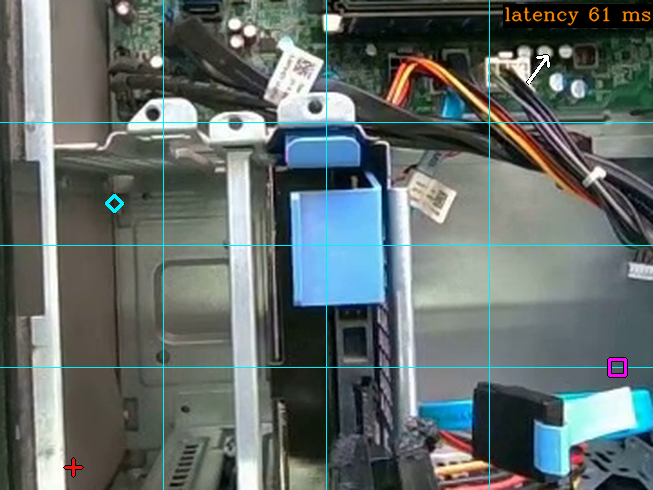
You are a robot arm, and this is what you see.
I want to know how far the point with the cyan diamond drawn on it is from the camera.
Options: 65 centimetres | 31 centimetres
31 centimetres
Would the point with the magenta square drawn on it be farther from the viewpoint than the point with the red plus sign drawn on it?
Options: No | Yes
Yes
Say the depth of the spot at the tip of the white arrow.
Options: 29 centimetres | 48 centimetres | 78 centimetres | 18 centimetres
29 centimetres
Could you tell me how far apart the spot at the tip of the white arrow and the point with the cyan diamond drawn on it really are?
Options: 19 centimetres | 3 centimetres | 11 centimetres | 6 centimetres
19 centimetres
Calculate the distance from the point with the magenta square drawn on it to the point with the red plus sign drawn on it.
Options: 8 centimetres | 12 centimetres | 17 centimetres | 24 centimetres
24 centimetres
